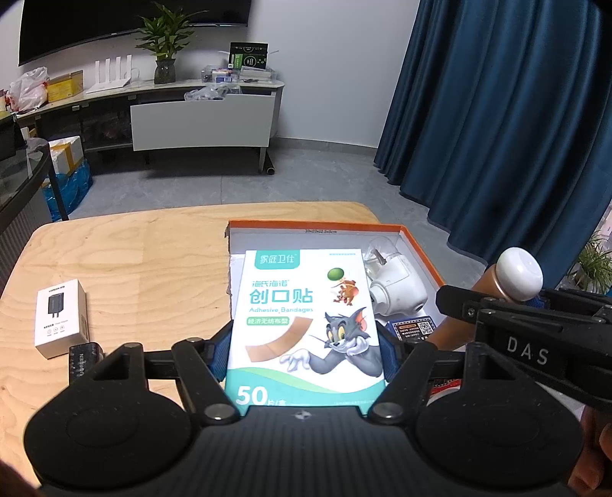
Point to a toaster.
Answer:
no toaster in this image
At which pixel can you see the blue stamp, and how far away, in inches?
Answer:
blue stamp not visible
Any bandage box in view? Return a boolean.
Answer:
true
